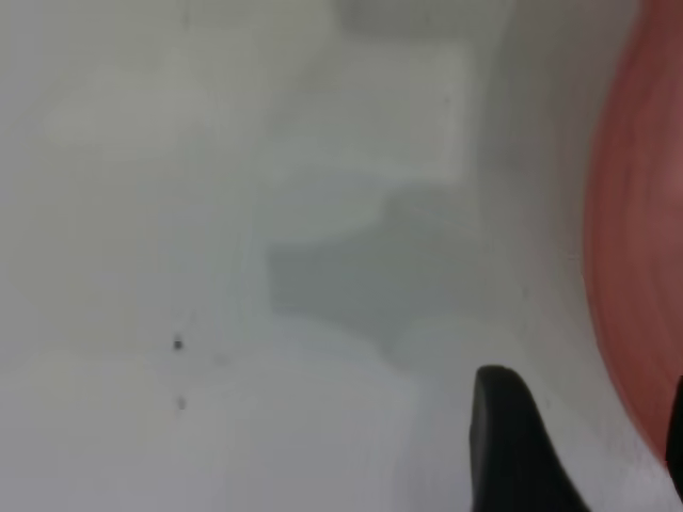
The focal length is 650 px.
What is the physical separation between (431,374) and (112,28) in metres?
0.133

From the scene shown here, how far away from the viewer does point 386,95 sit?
173mm

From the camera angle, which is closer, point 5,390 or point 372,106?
point 372,106

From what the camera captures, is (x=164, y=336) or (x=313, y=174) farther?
(x=164, y=336)

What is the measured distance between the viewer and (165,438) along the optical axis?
21.7cm

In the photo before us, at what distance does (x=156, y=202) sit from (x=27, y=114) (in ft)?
0.147

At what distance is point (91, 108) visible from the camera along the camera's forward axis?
18.8 centimetres

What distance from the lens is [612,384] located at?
0.608ft

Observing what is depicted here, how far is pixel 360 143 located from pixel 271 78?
0.097 ft

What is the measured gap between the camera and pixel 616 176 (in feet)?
0.545

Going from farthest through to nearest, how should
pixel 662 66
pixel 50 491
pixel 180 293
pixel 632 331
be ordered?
1. pixel 50 491
2. pixel 180 293
3. pixel 632 331
4. pixel 662 66

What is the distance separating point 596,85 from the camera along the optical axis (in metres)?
0.163

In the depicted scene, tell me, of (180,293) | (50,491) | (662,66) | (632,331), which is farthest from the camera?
(50,491)

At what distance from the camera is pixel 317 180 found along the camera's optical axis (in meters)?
0.183

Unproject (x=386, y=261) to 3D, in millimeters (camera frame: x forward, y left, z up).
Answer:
(186, -11, 1)

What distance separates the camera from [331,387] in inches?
7.93

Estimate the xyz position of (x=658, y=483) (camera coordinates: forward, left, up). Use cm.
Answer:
(19.1, -9.0, -6.4)

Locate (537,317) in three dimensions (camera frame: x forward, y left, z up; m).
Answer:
(0.183, -0.053, -0.015)

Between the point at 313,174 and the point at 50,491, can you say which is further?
the point at 50,491

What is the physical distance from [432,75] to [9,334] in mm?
158

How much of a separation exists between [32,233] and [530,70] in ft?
0.502

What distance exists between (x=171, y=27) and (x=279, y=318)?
0.087 meters

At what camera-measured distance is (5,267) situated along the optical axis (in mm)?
208
